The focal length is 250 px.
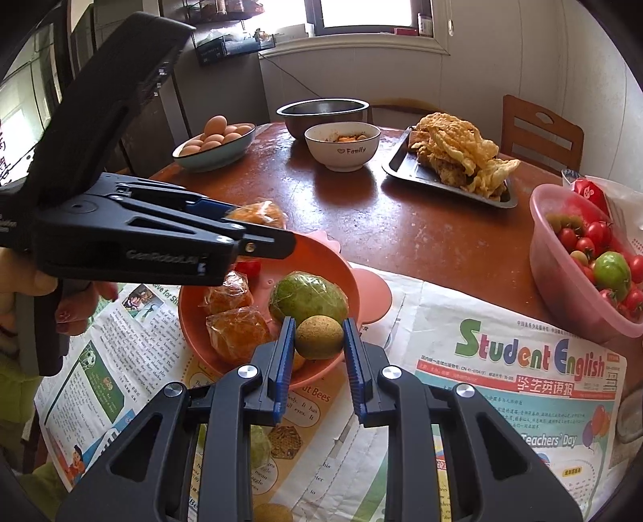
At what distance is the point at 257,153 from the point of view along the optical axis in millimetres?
457

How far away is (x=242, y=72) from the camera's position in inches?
33.12

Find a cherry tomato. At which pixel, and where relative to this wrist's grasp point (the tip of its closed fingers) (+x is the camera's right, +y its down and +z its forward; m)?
(247, 267), offset (-0.062, -0.034, 0.078)

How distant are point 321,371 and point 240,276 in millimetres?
99

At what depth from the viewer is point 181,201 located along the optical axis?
0.15 metres

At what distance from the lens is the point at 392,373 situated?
74 millimetres

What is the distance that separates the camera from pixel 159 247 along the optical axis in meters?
0.07

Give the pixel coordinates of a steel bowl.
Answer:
[322, 111]

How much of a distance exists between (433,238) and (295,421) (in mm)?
216

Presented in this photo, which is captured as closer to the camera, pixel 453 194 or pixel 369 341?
pixel 369 341

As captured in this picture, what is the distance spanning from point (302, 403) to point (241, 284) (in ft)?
0.33

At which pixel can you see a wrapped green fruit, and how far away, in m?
[308,297], 0.156 m

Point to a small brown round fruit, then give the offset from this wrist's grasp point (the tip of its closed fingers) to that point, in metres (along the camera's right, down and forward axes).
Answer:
(320, 337), offset (0.000, -0.004, -0.022)

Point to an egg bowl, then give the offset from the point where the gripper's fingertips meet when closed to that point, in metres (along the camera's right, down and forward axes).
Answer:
(215,153), offset (-0.186, -0.237, 0.253)

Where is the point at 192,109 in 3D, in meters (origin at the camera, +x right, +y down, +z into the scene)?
(-0.474, -0.585, 0.699)

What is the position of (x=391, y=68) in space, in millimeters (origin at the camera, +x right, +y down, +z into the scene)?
(324, -877, 809)

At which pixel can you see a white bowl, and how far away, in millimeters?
(342, 149), 303 millimeters

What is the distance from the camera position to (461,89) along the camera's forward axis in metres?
0.75

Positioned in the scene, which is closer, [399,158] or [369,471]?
[369,471]

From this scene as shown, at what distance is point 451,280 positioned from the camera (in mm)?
203

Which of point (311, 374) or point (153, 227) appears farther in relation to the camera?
point (311, 374)

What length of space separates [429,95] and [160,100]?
3.586 feet

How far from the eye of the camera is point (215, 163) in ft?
1.34
